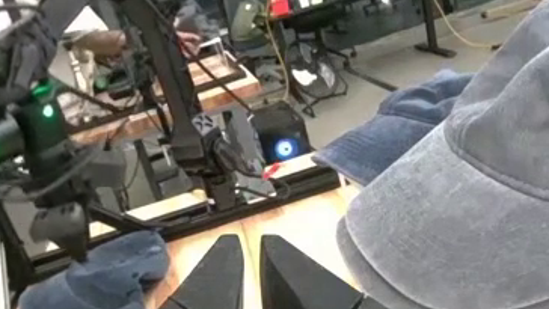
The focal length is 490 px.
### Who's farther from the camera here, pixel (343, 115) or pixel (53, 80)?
Pixel (343, 115)

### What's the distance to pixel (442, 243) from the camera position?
25.0 cm

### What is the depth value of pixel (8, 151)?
47.3 cm

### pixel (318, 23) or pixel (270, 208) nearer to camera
Pixel (270, 208)

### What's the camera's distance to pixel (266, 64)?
379.9 cm

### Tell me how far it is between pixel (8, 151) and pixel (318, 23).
373.7 cm

